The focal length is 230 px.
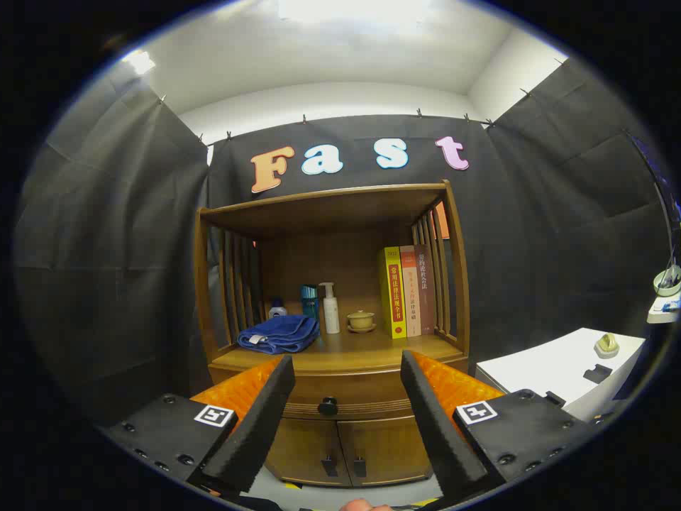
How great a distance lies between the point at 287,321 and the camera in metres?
0.601

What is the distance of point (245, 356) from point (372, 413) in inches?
13.08

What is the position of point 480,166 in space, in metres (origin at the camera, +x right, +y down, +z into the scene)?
(0.940, -0.709, 1.264)

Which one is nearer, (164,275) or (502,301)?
(164,275)

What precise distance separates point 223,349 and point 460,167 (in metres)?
1.647

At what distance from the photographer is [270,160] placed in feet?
4.658

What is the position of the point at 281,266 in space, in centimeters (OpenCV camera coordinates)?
(-21.3, 4.5, 82.8)

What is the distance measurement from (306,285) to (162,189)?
3.309ft

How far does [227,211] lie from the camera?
500 mm

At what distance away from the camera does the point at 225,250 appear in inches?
23.79

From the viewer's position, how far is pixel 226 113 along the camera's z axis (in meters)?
1.570

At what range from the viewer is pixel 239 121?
5.029ft

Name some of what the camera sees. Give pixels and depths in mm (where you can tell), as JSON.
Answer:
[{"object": "countertop", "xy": [349, 351], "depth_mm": 509}, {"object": "small yellow lidded cup", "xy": [360, 319], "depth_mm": 689}, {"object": "folded blue towel", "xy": [279, 334], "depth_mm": 538}, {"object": "white pump bottle", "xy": [330, 308], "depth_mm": 735}, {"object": "white table", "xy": [556, 368]}, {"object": "dark round knob", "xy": [328, 406], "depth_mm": 344}]

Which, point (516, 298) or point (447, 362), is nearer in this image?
point (447, 362)

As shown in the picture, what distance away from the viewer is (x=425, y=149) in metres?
1.339

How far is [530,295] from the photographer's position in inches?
40.60

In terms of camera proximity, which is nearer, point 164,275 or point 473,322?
point 164,275

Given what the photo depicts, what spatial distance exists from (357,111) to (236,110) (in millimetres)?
1119
